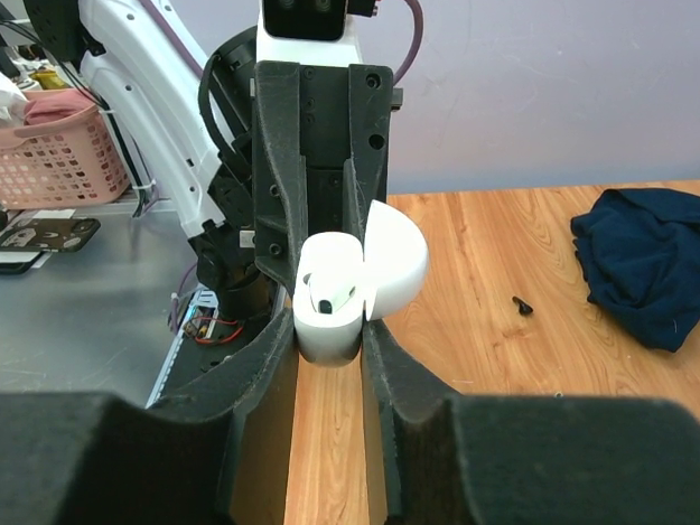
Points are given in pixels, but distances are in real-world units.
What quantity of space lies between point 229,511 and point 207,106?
313 millimetres

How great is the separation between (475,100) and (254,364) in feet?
2.258

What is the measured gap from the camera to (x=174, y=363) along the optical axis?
507 millimetres

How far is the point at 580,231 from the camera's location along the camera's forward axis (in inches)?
23.85

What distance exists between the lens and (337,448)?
0.417 m

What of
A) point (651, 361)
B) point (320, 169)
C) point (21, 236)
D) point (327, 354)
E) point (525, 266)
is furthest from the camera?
point (21, 236)

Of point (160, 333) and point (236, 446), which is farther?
point (160, 333)

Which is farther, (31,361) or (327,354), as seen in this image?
(31,361)

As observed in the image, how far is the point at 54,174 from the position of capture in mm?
753

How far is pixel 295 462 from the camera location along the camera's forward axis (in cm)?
40.9

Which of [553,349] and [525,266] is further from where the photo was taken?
[525,266]

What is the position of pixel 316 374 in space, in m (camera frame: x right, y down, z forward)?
(-0.037, 0.125, 0.486)

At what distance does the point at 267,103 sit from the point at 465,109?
1.866 feet

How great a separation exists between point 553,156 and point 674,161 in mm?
208

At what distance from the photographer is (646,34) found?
24.29 inches

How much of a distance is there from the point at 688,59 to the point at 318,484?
767 millimetres

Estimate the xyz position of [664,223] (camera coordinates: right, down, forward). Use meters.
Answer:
(0.413, -0.051, 0.566)

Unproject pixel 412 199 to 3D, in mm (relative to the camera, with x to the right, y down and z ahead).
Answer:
(107, -107, 745)

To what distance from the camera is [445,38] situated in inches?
24.86

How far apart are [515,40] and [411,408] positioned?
69.7cm

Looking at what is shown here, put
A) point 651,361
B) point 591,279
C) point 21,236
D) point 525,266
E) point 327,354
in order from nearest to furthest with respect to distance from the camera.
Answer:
point 327,354 → point 651,361 → point 591,279 → point 525,266 → point 21,236

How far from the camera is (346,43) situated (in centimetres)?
22.6

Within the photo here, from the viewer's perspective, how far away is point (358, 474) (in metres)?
0.396
